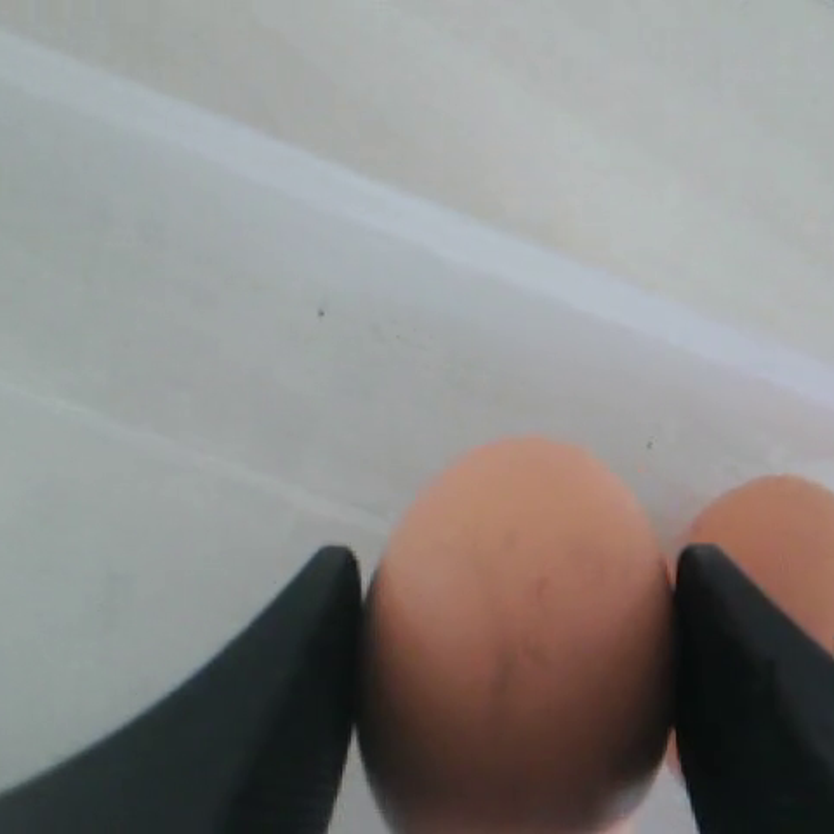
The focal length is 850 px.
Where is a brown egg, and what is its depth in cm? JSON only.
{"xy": [516, 704], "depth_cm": 9.0}
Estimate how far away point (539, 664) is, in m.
0.09
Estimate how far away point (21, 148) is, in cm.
17.5
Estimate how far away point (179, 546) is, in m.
0.17
